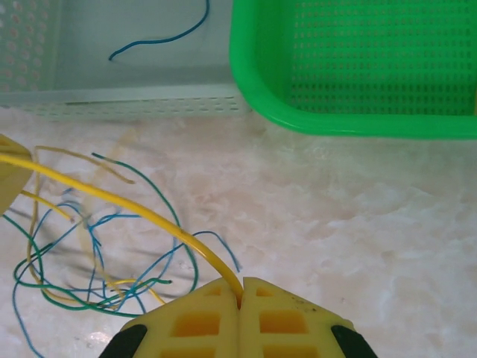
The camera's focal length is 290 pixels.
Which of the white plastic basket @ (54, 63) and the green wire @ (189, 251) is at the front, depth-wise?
The green wire is in front.

